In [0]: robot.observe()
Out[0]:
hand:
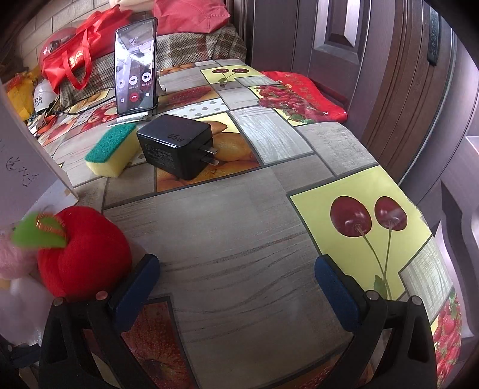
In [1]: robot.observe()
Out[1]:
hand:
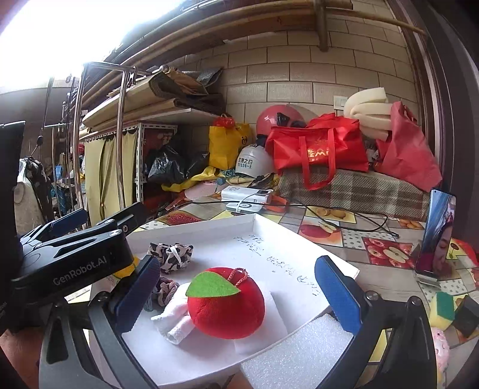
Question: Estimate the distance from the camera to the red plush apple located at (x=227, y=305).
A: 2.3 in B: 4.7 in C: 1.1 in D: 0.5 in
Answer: B

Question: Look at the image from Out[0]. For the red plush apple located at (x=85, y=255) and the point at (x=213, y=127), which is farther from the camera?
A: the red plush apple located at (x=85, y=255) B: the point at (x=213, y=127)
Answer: B

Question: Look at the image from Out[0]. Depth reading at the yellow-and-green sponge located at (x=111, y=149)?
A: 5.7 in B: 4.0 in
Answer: A

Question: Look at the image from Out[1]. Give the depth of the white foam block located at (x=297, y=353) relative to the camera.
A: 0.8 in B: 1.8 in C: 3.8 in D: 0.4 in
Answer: C

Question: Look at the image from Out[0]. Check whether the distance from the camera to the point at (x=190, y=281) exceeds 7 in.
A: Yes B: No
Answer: B

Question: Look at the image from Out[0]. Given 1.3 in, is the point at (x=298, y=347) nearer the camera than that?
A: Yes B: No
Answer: B

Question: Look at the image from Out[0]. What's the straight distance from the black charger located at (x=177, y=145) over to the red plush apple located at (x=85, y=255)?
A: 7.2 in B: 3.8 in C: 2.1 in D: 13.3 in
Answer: B

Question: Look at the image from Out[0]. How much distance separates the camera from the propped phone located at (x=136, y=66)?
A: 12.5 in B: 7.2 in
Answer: B

